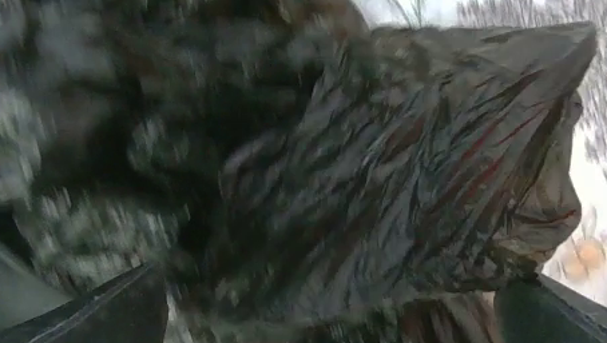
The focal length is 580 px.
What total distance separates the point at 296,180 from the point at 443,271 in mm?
43

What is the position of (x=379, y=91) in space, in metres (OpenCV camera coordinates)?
(0.018, -0.019, 0.141)

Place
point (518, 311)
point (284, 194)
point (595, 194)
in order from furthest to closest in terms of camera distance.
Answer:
point (595, 194) → point (284, 194) → point (518, 311)

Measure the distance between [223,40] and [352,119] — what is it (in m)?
0.043

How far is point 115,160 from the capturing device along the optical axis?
0.476ft

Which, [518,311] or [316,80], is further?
[316,80]

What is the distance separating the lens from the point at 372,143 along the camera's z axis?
0.456 ft

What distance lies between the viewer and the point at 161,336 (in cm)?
14.3

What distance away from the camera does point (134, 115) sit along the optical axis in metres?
0.144

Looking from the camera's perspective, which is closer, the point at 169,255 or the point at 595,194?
the point at 169,255

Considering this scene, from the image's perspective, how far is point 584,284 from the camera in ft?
0.664

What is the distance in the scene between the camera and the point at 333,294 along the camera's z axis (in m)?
0.142

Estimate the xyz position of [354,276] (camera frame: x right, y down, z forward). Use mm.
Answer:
(13, 26, 139)

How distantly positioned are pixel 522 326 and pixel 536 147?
1.60 inches

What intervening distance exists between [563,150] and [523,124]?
15 millimetres

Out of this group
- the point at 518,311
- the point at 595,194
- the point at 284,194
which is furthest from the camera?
the point at 595,194

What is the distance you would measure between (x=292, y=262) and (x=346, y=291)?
16 mm

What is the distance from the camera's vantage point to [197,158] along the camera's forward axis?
15.1 centimetres

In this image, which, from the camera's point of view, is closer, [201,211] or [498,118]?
[498,118]

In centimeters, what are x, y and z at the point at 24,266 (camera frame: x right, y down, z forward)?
(-8.8, 3.0, 18.4)

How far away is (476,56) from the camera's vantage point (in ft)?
0.449

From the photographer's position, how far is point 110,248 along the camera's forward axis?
0.155 metres
